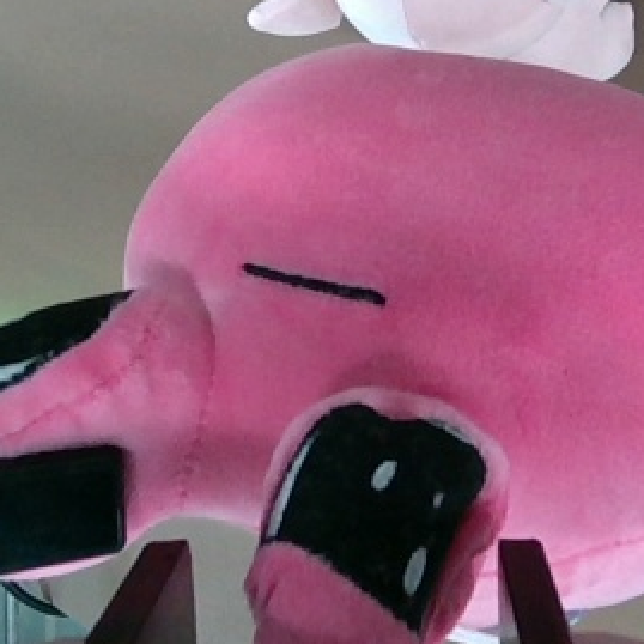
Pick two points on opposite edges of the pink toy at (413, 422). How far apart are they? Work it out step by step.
Physical size ≈ 13.1 cm
Edges: (176, 151), (576, 607)
Size in pixels = sqrt((576 - 176)^2 + (607 - 151)^2) = 607 px
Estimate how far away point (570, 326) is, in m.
0.185
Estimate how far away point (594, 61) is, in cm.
46.4
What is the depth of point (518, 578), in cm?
14.2
